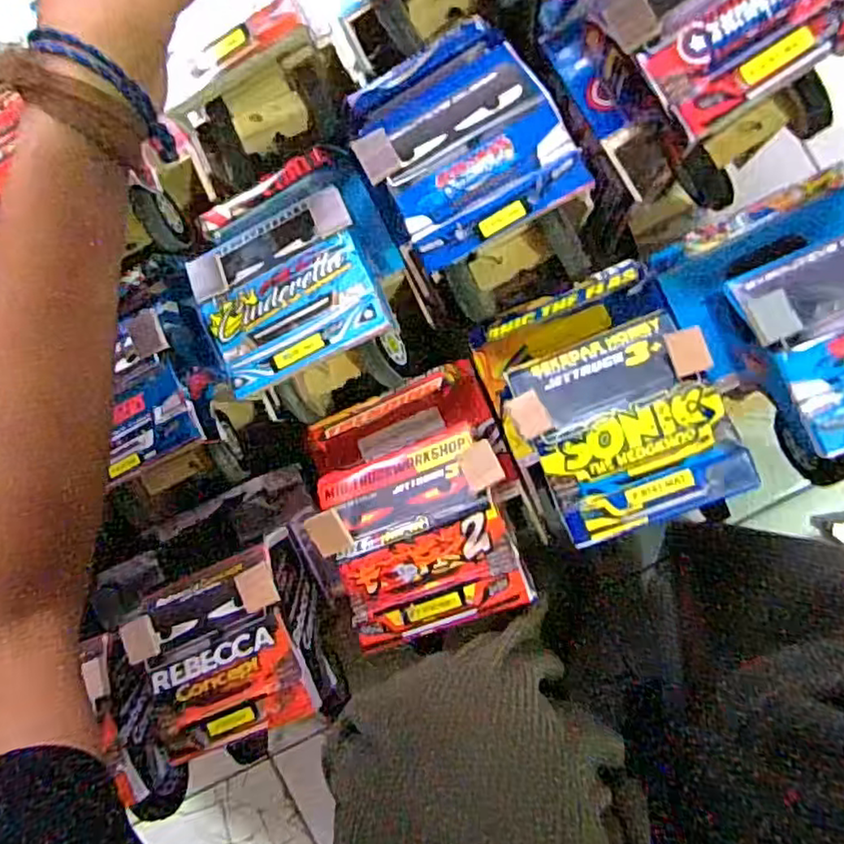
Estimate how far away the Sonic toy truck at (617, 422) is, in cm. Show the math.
Opposite edges: (595, 274), (694, 517)
True span ≈ 16.0 cm
Apparent span = √((694 − 595)² + (517 − 274)²) = 262 px
Focal length ≈ 640 px
Depth = focal length × true span / apparent span = 640 × 16.0 / 262 = 39.1 cm
